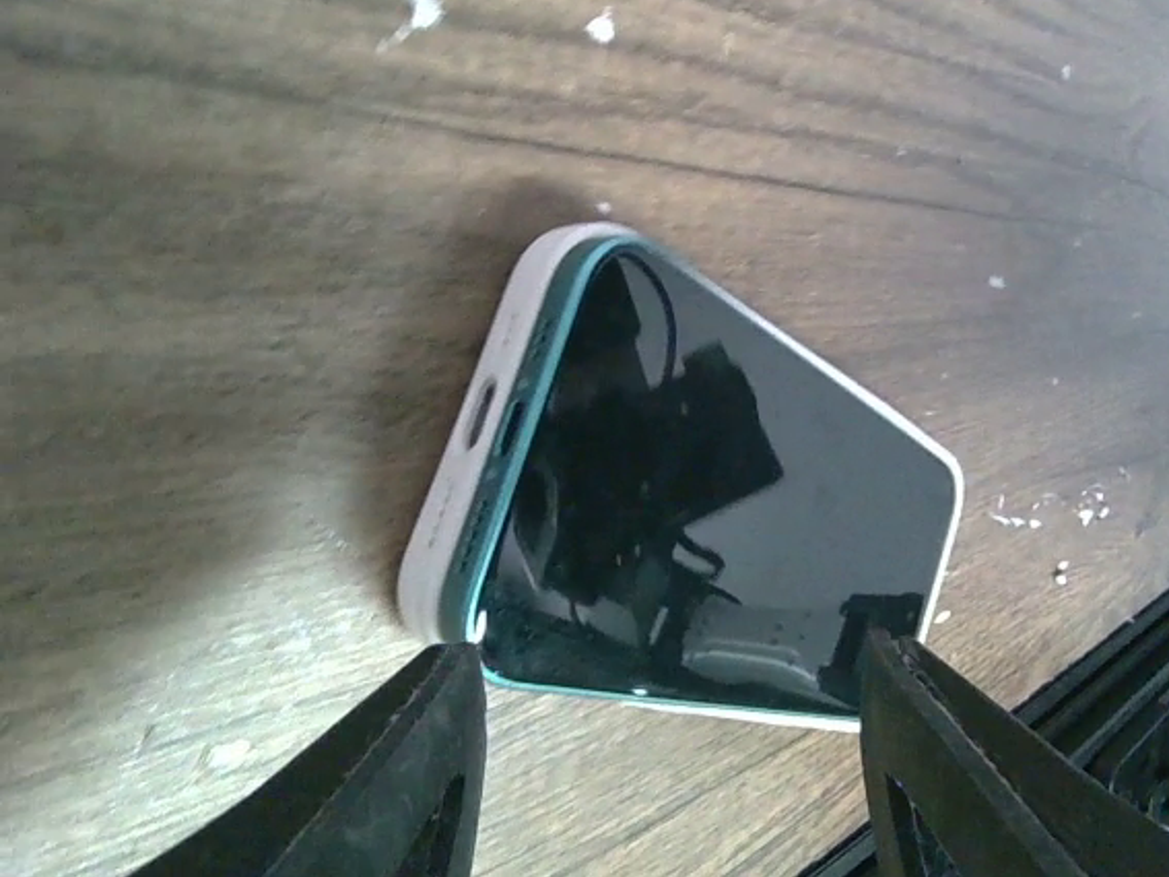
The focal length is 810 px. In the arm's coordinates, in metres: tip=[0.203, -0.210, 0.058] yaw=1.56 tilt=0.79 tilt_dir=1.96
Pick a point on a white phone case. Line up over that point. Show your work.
White phone case: pixel (471, 452)
Where the gripper would land: (523, 606)
Gap right in the picture ≈ -0.002 m
Gap up in the picture ≈ 0.022 m
Picture right, in the arm's axes = (cos(yaw), sin(yaw)) = (cos(1.56), sin(1.56)) = (0.011, 1.000)
Picture up, in the arm's axes = (-sin(yaw), cos(yaw)) = (-1.000, 0.011)
Move = gap right × picture right + gap up × picture up = -0.002 × (0.011, 1.000) + 0.022 × (-1.000, 0.011) = (-0.022, -0.002) m
New position = tip + move = (0.203, -0.210) + (-0.022, -0.002) = (0.181, -0.212) m
Distance to move = √((-0.022)² + (-0.002)²) = 0.022 m
Already lined up (within 0.02 m)? 0.022 ≥ 0.02, so no
